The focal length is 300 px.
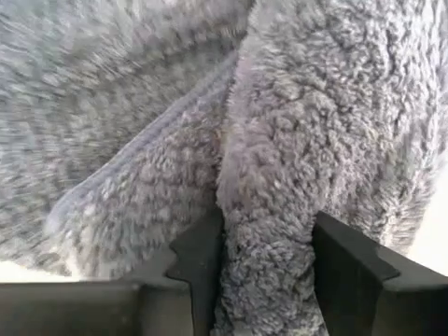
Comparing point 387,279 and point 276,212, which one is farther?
point 276,212

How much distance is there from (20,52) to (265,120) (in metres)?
0.101

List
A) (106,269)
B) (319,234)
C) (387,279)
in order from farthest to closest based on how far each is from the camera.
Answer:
1. (106,269)
2. (319,234)
3. (387,279)

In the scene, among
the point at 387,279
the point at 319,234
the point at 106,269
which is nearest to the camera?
the point at 387,279

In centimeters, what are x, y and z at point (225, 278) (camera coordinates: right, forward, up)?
(0.1, 9.3, -3.4)

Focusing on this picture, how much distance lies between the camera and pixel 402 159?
10.7 centimetres

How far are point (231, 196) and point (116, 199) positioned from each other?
0.046 meters

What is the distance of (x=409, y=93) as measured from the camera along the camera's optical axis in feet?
0.342

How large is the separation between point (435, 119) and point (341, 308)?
0.271ft

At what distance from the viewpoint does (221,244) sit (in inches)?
3.52

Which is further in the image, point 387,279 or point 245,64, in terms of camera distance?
point 245,64

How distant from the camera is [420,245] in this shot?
0.723 ft

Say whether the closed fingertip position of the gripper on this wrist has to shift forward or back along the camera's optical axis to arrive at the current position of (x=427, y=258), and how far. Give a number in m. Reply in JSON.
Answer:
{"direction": "forward", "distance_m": 0.115}

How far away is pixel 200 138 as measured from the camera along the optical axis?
0.116 m

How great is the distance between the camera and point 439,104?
4.34 inches

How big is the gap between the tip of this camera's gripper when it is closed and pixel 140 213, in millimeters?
48

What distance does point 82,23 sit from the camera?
0.123 metres

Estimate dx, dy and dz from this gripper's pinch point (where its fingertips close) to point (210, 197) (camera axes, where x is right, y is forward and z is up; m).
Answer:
(-0.021, 0.011, 0.009)

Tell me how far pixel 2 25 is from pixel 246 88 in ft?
0.327

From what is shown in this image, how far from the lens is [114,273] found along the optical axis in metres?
0.121

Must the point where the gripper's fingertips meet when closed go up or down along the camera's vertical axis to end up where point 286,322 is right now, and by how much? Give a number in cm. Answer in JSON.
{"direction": "down", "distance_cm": 2.8}

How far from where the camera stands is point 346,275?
0.070m

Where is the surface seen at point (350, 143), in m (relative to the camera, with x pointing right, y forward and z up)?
(0.042, 0.099, 0.008)

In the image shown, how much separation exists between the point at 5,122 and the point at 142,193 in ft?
0.221

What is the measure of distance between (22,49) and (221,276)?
11.6 cm

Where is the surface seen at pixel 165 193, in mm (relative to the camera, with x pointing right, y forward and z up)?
(-22, 116, -10)
